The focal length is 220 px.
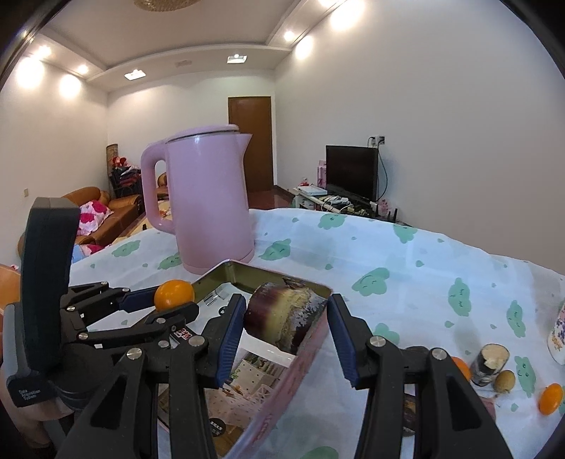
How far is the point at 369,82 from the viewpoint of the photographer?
1.43 metres

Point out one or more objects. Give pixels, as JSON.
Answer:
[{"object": "small brown fruit", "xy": [504, 381]}, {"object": "small orange", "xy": [550, 399]}]

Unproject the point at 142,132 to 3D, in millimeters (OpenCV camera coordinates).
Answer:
(-2784, -2162, 3154)

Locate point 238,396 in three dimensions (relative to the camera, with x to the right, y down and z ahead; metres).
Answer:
(-0.041, 0.134, 0.152)

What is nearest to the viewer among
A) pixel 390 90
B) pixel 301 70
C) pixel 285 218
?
pixel 285 218

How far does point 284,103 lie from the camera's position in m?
3.30

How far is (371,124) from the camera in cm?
158.3

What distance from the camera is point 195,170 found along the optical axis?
28.0cm

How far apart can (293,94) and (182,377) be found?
374.4 cm

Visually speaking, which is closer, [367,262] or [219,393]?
[219,393]

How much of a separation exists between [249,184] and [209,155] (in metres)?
4.18

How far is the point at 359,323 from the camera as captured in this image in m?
0.09

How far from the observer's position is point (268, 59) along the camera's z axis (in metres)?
2.95

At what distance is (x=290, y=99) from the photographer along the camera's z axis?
303.0 centimetres

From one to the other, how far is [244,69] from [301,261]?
4.71 meters

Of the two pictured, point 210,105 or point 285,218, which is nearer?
point 285,218

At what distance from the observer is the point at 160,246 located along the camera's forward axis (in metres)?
0.40

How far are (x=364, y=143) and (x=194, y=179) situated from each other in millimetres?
1866
